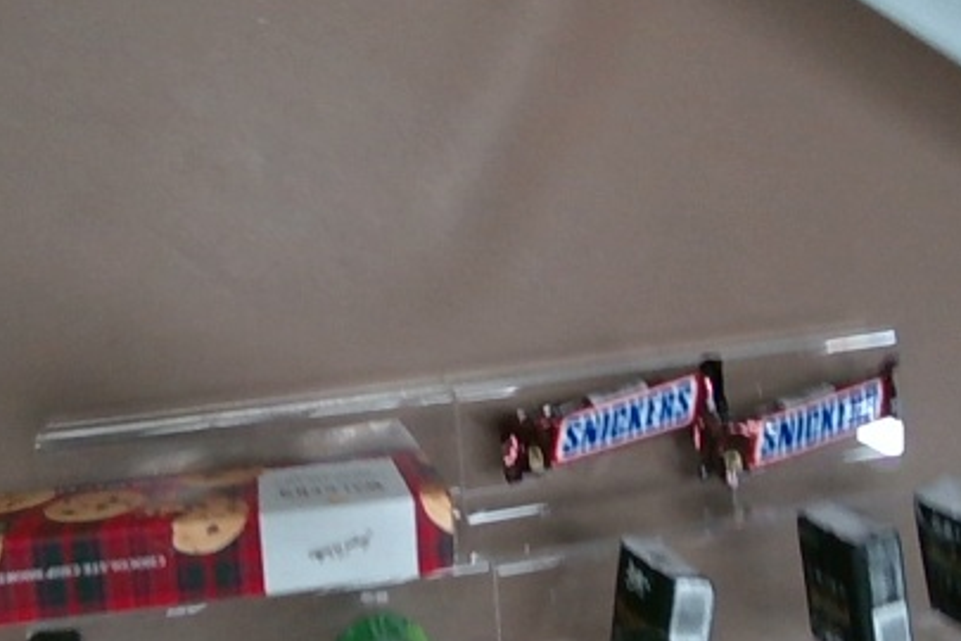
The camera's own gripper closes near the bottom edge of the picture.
Question: whats the distance gripper tips -> the small black box located at (850, 554)
(Unit: cm) Round it.
Answer: The distance from the fingertips to the small black box located at (850, 554) is 38 cm.

